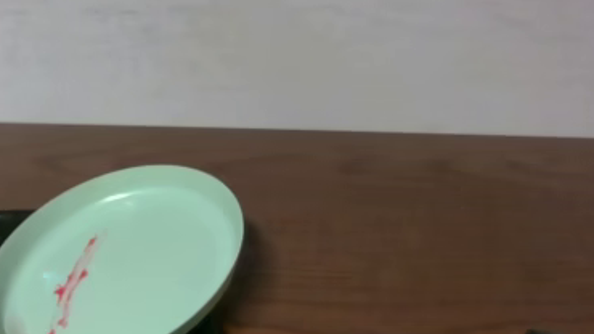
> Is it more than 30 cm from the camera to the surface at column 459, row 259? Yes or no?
Yes
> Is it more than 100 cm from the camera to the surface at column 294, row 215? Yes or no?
No
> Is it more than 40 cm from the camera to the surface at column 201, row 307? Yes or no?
No
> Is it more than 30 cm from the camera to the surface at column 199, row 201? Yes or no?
Yes
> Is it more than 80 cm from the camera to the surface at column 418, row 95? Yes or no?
No
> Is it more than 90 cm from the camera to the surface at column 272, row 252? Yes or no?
No
